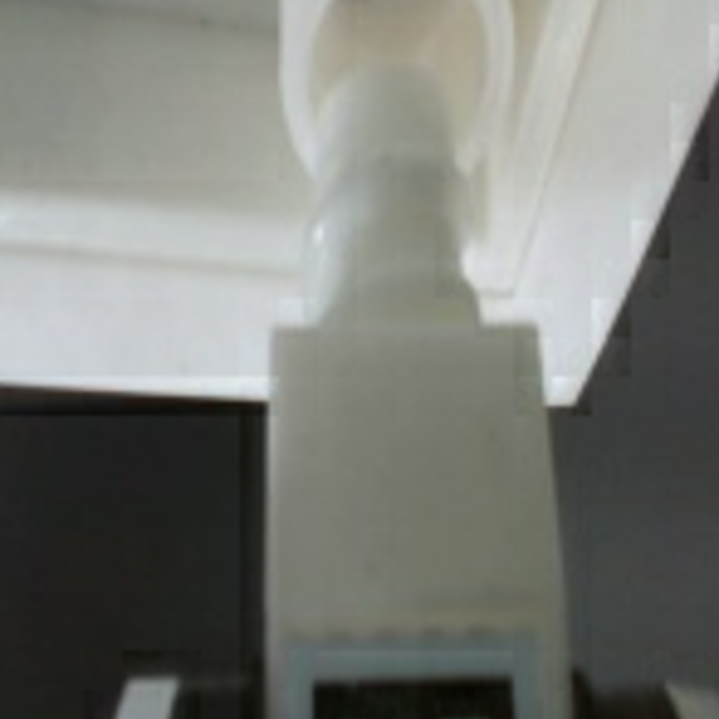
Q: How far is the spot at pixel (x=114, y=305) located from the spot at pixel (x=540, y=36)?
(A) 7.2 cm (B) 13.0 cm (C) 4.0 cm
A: (A) 7.2 cm
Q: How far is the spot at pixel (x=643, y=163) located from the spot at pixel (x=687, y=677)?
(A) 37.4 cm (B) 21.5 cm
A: (B) 21.5 cm
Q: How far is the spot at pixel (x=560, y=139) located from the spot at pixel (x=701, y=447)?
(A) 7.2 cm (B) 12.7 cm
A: (B) 12.7 cm
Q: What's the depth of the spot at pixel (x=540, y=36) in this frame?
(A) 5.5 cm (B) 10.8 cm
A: (B) 10.8 cm
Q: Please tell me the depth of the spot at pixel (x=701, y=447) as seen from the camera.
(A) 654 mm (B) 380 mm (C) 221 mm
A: (C) 221 mm
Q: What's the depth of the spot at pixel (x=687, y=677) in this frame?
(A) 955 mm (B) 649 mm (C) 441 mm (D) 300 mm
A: (D) 300 mm
